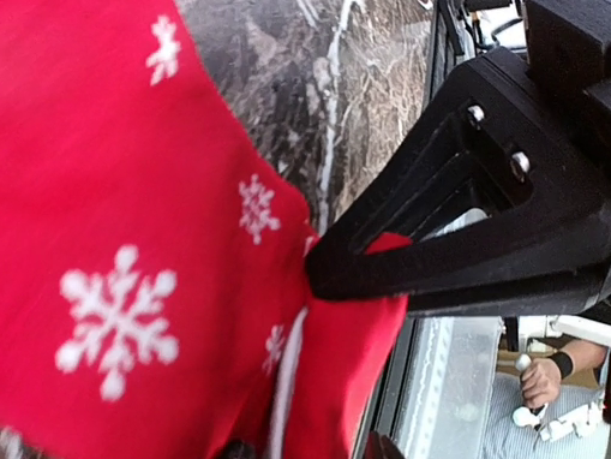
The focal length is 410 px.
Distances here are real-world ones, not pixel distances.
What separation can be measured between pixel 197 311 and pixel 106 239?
2.5 centimetres

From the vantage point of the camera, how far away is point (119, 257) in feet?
0.212

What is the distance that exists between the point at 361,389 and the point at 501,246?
4.8cm

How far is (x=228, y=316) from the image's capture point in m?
0.087

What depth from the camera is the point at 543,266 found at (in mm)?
81

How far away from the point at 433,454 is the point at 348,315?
0.224 meters

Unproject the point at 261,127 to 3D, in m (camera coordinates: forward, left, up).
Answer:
(0.110, 0.012, 0.028)

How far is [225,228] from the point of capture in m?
0.088

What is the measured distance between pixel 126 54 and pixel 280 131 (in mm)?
59

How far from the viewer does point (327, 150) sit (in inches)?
5.53

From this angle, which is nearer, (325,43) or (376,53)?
(325,43)

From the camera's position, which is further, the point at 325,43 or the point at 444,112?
the point at 325,43

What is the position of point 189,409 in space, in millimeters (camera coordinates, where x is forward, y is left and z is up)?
(75, 23, -36)

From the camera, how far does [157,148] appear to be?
73 millimetres

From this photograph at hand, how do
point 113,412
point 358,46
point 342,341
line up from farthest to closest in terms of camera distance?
1. point 358,46
2. point 342,341
3. point 113,412

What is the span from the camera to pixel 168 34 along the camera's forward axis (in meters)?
0.071

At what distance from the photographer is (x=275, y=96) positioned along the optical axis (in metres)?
0.115

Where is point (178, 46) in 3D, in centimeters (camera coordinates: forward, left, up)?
(7.4, 2.5, 3.7)

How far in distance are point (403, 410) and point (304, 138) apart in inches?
6.25

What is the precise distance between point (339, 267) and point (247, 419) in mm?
45

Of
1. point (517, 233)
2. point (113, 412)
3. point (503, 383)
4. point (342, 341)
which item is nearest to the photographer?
point (113, 412)

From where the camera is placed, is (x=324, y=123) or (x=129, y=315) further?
(x=324, y=123)

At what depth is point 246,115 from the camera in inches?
4.10
